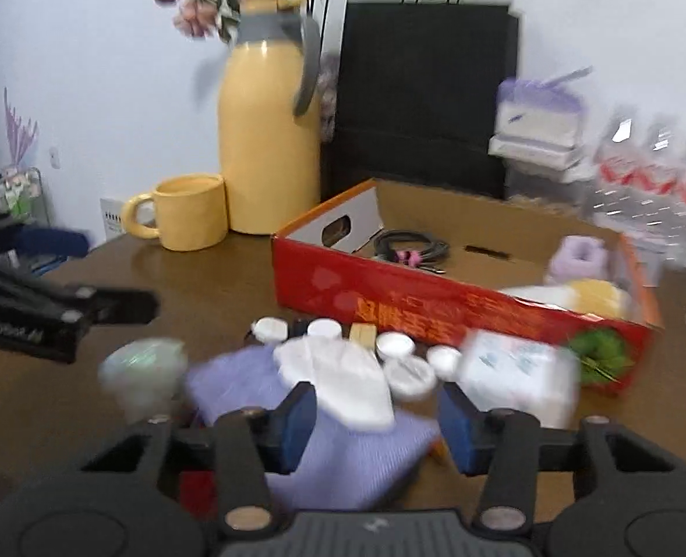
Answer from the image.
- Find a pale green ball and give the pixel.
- column 142, row 369
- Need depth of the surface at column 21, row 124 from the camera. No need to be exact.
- 147cm
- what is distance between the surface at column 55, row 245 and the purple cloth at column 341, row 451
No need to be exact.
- 22cm
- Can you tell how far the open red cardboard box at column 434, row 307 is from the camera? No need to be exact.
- 33cm
